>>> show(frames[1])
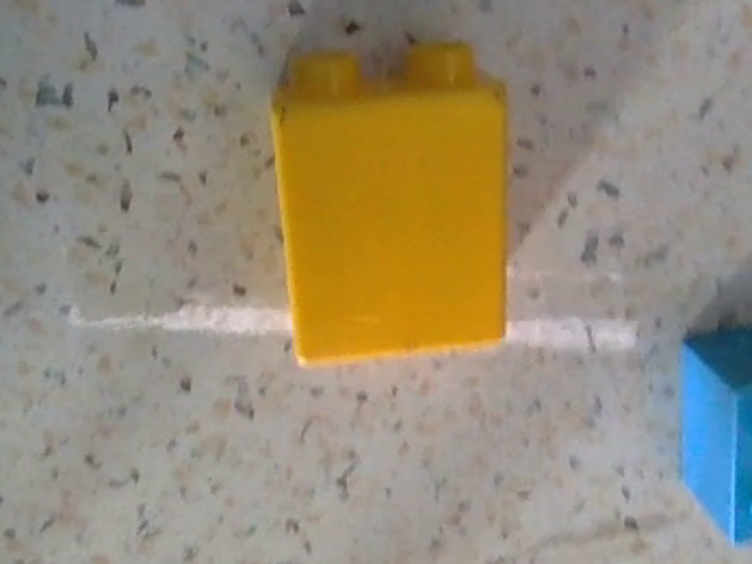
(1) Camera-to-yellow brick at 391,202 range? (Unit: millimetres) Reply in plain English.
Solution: The yellow brick at 391,202 appears at a camera distance of 116 millimeters.
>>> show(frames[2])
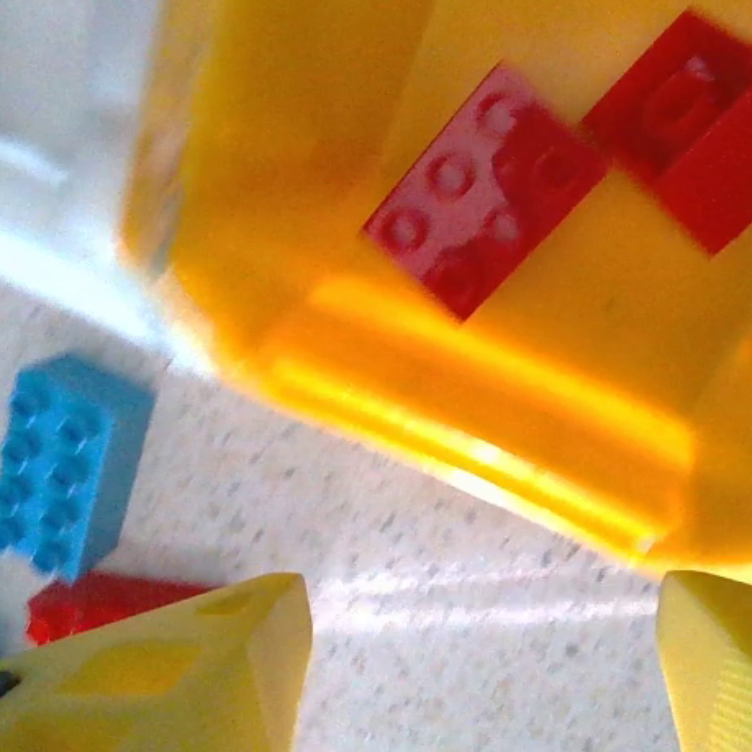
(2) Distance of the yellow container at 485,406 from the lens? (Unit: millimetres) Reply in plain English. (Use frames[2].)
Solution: The distance from the camera to the yellow container at 485,406 is 143 millimeters.
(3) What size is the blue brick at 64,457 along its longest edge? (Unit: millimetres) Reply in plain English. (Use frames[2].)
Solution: The real-world length of the blue brick at 64,457 comes to approximately 67 millimeters.
